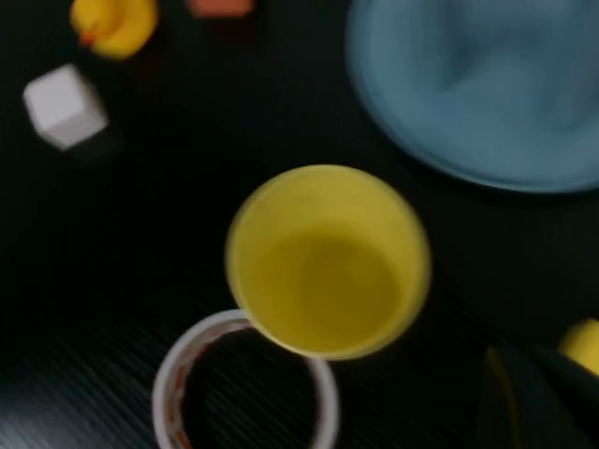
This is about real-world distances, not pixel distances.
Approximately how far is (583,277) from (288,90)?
0.679 feet

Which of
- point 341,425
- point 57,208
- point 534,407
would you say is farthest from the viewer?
point 57,208

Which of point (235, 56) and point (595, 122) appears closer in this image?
point (595, 122)

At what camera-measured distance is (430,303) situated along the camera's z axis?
0.308 m

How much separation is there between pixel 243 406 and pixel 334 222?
11.4cm

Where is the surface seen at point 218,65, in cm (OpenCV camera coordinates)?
(-5.0, -11.3, 38.7)

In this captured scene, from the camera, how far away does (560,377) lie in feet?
0.319

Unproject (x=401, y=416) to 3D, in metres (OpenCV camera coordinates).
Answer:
(0.057, 0.096, 0.293)

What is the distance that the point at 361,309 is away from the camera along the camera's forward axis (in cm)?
31.1

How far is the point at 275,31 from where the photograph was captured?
0.388 metres

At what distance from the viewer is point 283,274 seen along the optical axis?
31.8 centimetres

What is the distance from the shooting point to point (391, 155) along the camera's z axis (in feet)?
1.124

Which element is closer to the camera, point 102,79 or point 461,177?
point 461,177

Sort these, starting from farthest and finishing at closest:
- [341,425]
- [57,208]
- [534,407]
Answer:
[57,208], [341,425], [534,407]

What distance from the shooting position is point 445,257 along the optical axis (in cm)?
31.4

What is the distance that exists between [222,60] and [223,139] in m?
0.061

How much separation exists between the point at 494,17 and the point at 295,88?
12.8cm

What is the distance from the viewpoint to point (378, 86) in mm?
355

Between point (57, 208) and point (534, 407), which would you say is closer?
point (534, 407)

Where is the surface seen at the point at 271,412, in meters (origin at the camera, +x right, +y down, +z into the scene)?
(-0.011, 0.099, 0.307)

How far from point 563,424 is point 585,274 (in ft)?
0.801

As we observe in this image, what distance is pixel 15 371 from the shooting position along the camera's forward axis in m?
0.340

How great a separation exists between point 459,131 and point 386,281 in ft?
0.328
